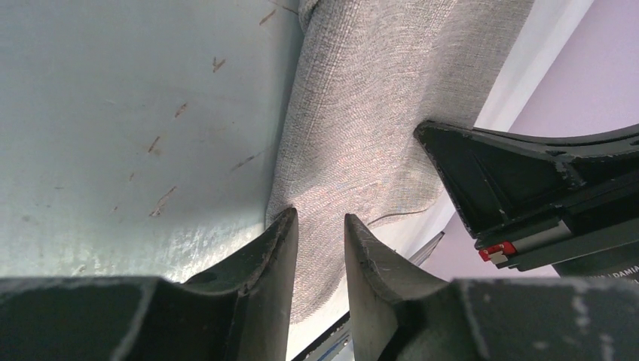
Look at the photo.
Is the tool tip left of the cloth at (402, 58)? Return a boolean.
true
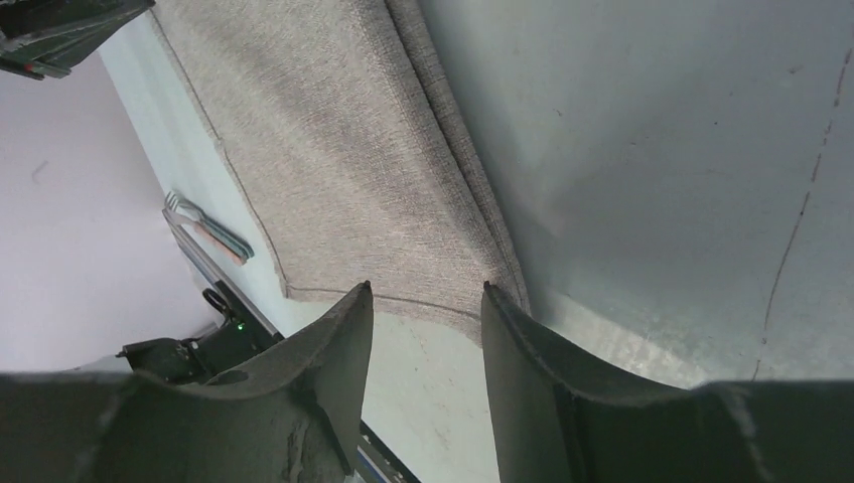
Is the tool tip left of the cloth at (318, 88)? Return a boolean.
false
